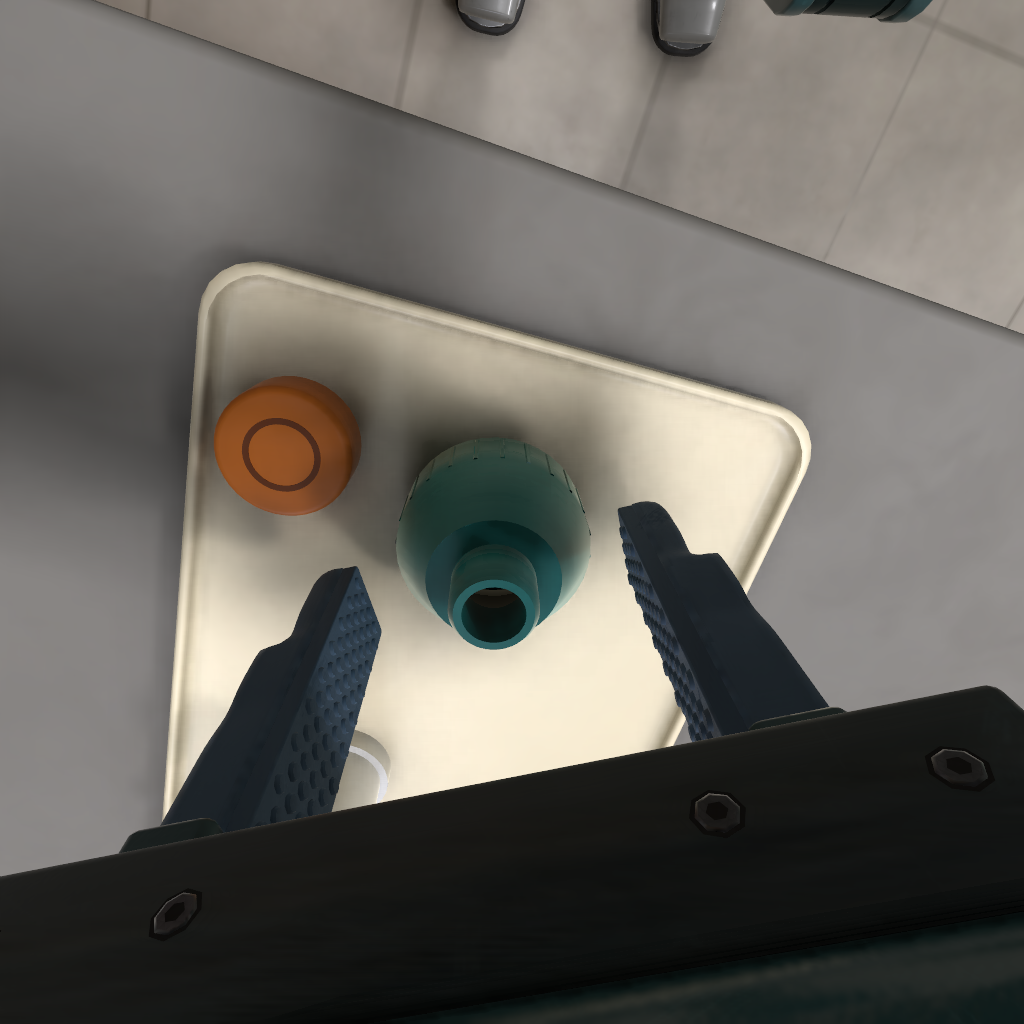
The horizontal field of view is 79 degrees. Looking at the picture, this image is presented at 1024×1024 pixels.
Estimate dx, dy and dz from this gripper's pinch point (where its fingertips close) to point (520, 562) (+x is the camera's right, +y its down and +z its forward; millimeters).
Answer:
(6, -3, -14)

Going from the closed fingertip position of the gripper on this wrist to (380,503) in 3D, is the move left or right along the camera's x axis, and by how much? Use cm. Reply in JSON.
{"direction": "left", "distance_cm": 3.3}

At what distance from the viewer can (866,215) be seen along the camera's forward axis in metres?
0.921

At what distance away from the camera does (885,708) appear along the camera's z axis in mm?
61

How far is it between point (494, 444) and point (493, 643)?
0.053 metres

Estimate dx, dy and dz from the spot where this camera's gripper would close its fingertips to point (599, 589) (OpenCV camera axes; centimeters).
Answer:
(3.0, 0.9, 3.5)

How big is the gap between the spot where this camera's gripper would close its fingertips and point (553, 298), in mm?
70

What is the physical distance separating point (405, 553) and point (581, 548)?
1.72 inches

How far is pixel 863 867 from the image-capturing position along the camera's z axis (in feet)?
0.157

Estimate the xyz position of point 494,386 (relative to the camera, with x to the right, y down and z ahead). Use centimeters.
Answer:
(-0.5, -3.3, 16.2)

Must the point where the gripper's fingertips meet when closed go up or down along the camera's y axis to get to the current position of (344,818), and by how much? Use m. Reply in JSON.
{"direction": "down", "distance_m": 0.017}

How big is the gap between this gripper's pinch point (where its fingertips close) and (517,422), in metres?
0.041

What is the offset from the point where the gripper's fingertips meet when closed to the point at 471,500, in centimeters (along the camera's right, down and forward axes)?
(-0.5, -1.7, -0.8)

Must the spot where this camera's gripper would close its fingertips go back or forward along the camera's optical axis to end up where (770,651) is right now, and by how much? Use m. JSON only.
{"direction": "back", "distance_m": 0.062}

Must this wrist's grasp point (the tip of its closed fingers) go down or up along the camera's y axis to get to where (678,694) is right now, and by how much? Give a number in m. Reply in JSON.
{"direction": "down", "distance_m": 0.017}

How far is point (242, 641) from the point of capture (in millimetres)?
191

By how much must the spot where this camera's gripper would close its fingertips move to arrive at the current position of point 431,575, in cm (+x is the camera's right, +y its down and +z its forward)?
(-1.5, 0.0, -0.7)

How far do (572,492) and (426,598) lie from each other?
0.147 ft

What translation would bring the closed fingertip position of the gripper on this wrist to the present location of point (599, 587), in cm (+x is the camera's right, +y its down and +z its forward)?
(3.0, 0.8, 3.5)

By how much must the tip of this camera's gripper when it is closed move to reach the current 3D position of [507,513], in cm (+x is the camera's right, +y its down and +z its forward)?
(0.3, -1.4, -1.1)
